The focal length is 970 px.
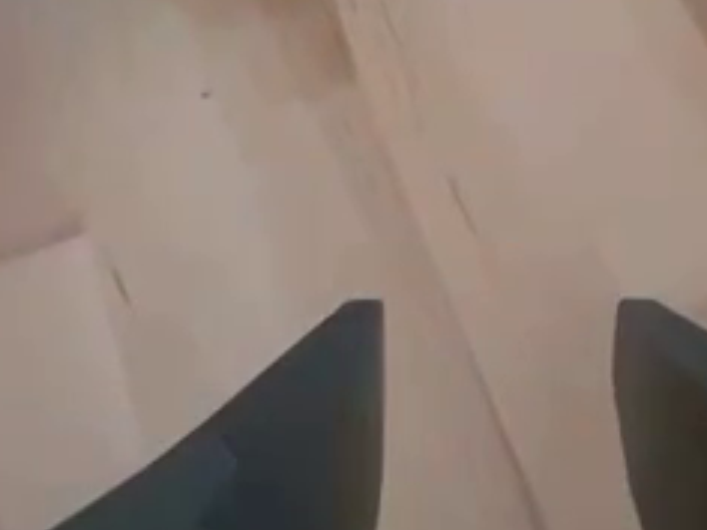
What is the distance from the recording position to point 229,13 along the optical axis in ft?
1.041

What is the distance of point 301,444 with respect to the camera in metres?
0.072

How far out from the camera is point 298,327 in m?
0.284

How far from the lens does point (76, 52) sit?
31.5 centimetres

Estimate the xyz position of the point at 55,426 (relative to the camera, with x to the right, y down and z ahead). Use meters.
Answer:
(-0.081, 0.044, 0.279)

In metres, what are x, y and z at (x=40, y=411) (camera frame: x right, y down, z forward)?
(-0.086, 0.040, 0.280)

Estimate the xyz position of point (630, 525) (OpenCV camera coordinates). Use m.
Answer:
(0.075, 0.070, 0.265)

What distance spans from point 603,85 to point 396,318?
0.334 ft

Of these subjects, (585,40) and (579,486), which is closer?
(579,486)

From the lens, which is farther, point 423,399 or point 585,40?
point 585,40

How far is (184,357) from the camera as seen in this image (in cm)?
28.3

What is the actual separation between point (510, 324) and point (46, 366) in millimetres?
132

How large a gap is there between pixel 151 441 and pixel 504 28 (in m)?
0.168

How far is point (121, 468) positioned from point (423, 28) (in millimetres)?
162

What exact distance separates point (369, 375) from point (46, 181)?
0.234m

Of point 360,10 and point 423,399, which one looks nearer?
point 423,399

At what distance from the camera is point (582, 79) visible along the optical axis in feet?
1.003

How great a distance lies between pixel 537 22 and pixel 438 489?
152mm

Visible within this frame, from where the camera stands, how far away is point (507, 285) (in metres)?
0.286

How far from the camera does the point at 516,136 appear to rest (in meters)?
0.300

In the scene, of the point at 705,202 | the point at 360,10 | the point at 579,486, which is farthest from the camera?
the point at 360,10

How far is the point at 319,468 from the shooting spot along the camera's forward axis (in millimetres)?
70

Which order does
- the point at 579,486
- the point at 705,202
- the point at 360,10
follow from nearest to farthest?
the point at 579,486 < the point at 705,202 < the point at 360,10
